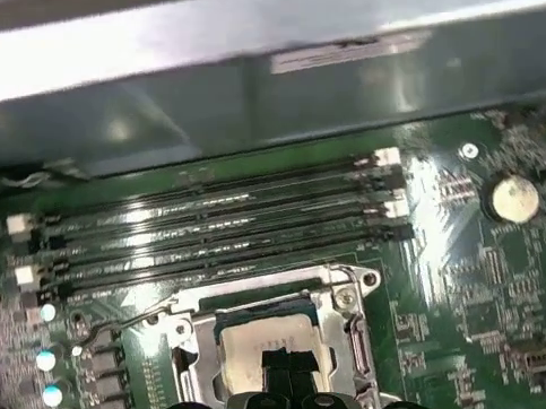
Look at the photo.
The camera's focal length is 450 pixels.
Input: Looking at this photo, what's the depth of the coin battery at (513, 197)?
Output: 0.192 meters
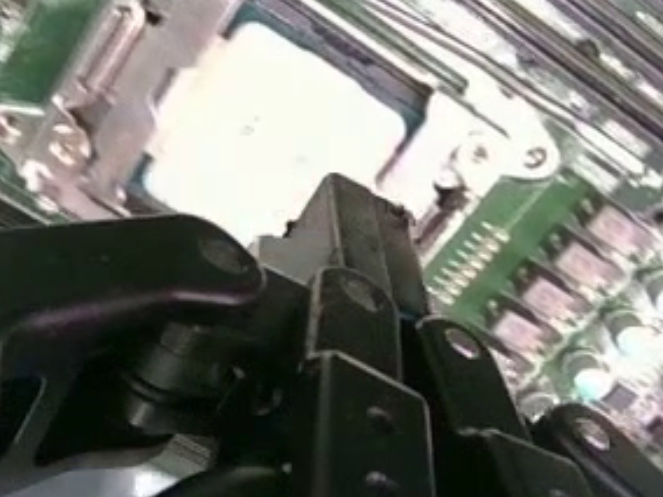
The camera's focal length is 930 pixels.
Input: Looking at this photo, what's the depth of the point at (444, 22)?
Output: 0.183 meters
